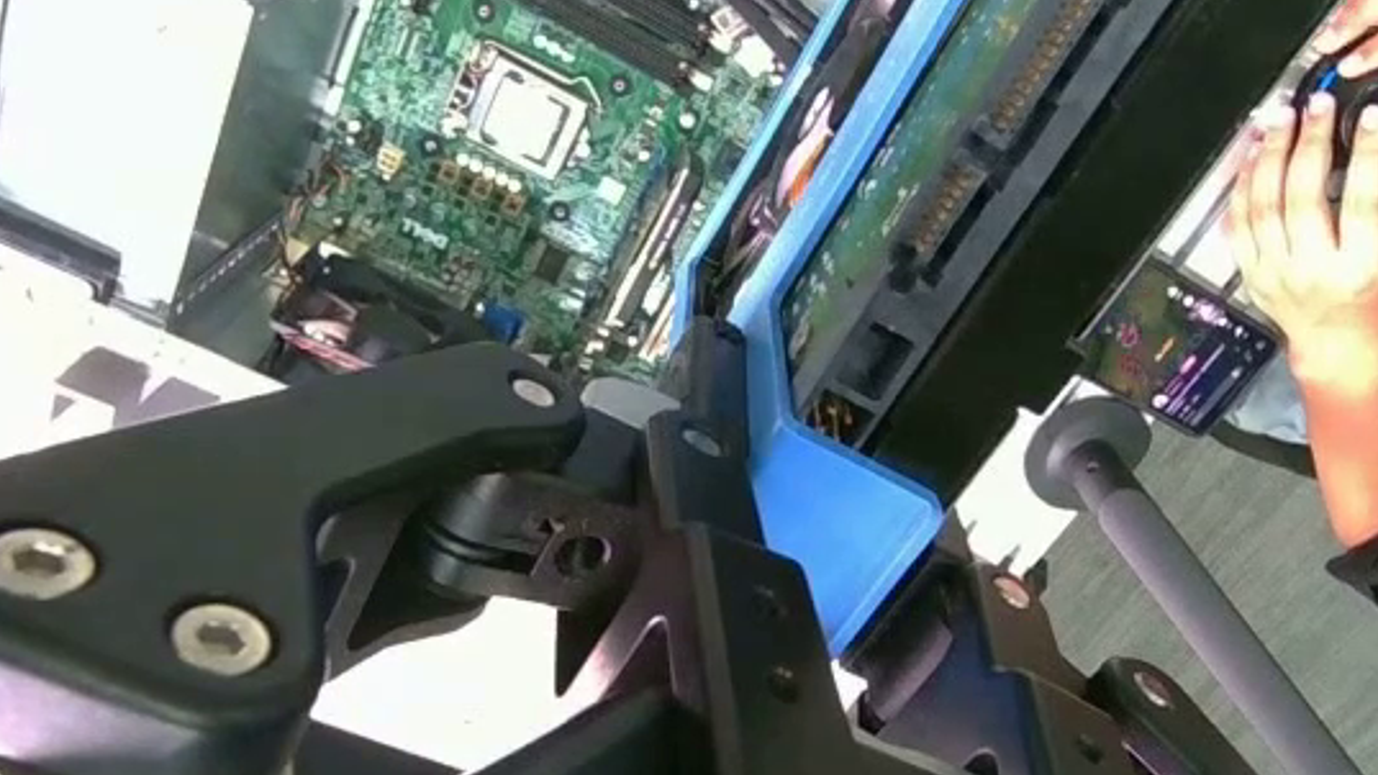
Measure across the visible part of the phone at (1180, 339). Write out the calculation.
True size ≈ 7.9 cm
Edge pixels: (1137, 403), (1214, 291)
Apparent size = sqrt((1214 - 1137)^2 + (403 - 291)^2) = 136 px
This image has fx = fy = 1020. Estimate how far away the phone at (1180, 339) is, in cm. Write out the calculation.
Distance = focal length * true size / apparent size = 1020 * 7.9 / 136 = 59.2 cm
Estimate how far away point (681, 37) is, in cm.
50.6
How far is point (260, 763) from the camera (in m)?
0.066
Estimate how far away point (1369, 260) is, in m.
0.536
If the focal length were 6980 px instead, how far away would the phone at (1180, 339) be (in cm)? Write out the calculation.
Distance = focal length * true size / apparent size = 6980 * 7.9 / 136 = 405.5 cm
